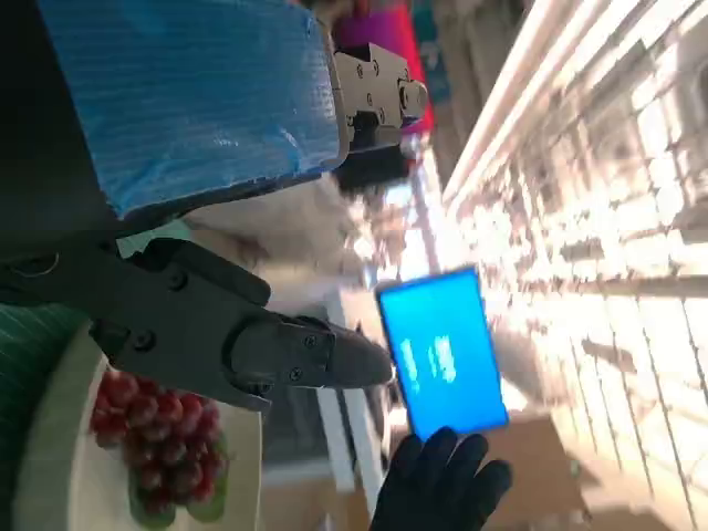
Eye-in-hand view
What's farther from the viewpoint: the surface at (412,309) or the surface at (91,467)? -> surface at (412,309)
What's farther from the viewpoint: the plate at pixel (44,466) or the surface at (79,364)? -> surface at (79,364)
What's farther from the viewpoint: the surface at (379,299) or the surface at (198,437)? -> surface at (379,299)
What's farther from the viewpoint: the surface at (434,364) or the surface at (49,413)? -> surface at (434,364)
